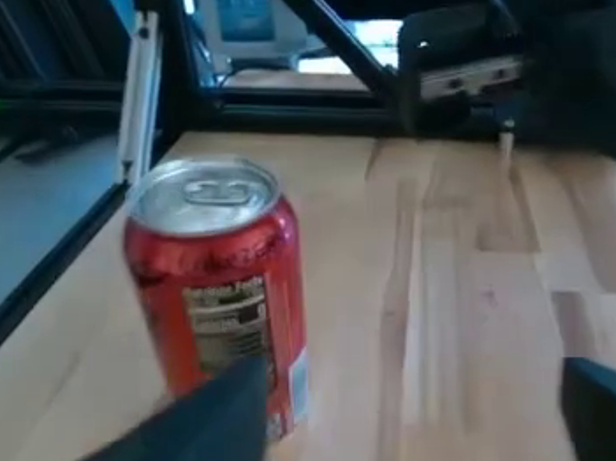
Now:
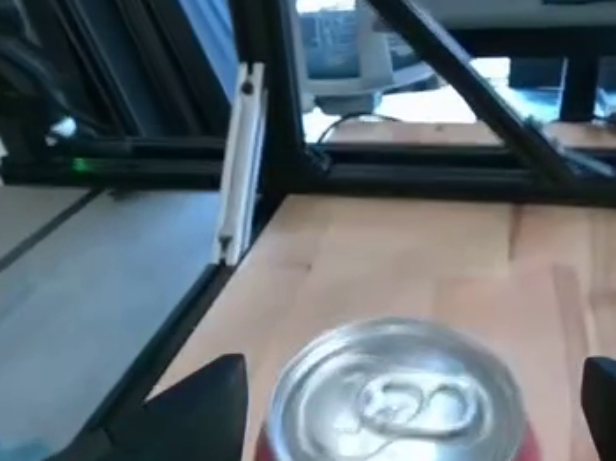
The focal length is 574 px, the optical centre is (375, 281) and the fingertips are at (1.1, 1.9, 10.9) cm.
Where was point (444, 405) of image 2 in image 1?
[235, 193]
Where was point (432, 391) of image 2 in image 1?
[229, 187]
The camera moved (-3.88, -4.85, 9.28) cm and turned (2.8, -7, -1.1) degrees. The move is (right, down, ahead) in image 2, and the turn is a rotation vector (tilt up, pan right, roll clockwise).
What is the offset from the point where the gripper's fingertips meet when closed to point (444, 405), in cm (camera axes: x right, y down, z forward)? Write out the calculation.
Same point in image 1: (235, 193)
Lens distortion: small
With the camera's turn undone = (235, 193) rotated by (-2.8, 7, 1.1) degrees = (310, 221)
Parallax in y = 221 - 405 = -184 px
Pixels from centre = 221 - 281 = -60 px
Depth = (focal length · move down - pixels from centre · move ahead) / parallax = (574 · (-4.85) - (-60) · 9.28) / (-184) = (-2783.9 - (-556.8)) / (-184) = -2227.1 / (-184) = 12.1 cm
Right of the camera = (x - centre x) · depth / focal length = (444 - 375) · 12.1 / 574 = 1.5 cm
Down from the camera = (y - centre y) · depth / focal length = (405 - 281) · 12.1 / 574 = 2.6 cm
Offset = (right, down, depth) - fingertips = (1.5, 2.6, 12.1) - (1.1, 1.9, 10.9) = (0.4, 0.7, 1.2) cm
If I closed now, would that point be between the fingertips? maybe
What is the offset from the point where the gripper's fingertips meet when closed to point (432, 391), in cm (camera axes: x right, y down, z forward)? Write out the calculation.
Same point in image 1: (229, 187)
Lens distortion: small
With the camera's turn undone = (229, 187) rotated by (-2.8, 7, 1.1) degrees = (304, 215)
Parallax in y = 215 - 391 = -176 px
Pixels from centre = 215 - 281 = -66 px
Depth = (focal length · move down - pixels from centre · move ahead) / parallax = (574 · (-4.85) - (-66) · 9.28) / (-176) = (-2783.9 - (-612.48)) / (-176) = -2171.42 / (-176) = 12.3 cm
Right of the camera = (x - centre x) · depth / focal length = (432 - 375) · 12.3 / 574 = 1.2 cm
Down from the camera = (y - centre y) · depth / focal length = (391 - 281) · 12.3 / 574 = 2.4 cm
Offset = (right, down, depth) - fingertips = (1.2, 2.4, 12.3) - (1.1, 1.9, 10.9) = (0.1, 0.5, 1.4) cm
If I closed now, would that point be between the fingertips? maybe
